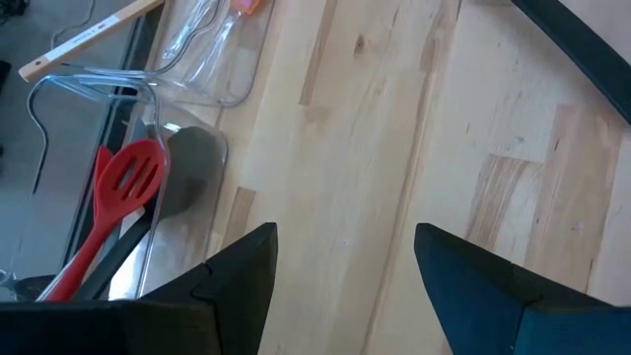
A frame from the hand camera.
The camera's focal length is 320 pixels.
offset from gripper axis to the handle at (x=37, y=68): left: 260 mm; up: 53 mm
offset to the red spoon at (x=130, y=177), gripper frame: left: 195 mm; down: 49 mm; forward: 196 mm
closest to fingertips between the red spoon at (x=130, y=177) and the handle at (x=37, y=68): red spoon
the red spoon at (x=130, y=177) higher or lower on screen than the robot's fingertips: higher
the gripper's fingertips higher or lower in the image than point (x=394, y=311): higher
